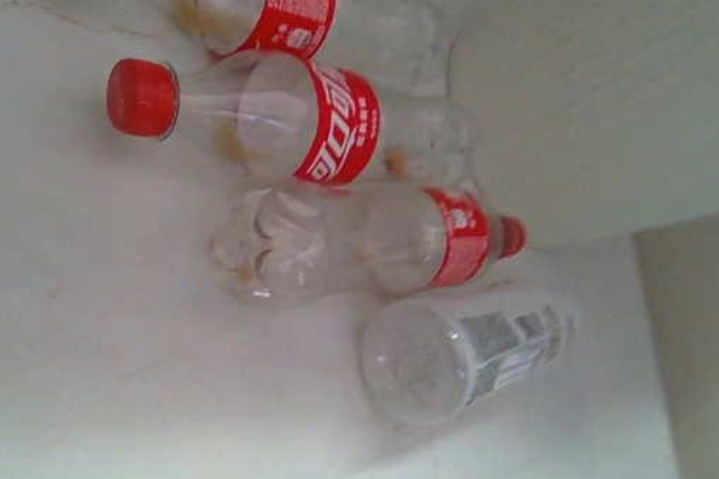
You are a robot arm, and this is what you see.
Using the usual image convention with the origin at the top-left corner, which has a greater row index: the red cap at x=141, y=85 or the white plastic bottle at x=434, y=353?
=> the white plastic bottle
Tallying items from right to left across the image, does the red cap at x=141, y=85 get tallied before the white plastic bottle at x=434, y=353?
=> no
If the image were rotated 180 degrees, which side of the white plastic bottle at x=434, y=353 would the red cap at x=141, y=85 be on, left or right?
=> right
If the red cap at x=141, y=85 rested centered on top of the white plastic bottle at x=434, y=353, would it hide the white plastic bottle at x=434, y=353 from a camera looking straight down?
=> no
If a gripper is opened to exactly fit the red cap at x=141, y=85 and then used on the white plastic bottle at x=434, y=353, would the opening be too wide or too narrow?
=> too narrow
